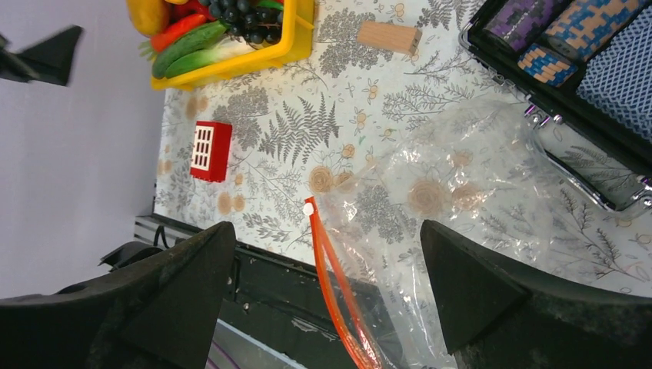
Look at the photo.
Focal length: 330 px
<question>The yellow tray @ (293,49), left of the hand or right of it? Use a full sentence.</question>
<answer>To line up with the yellow tray, the gripper must shift left.</answer>
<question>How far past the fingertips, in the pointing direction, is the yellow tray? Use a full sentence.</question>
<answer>The axial distance from the jaws to the yellow tray is 33.4 cm.</answer>
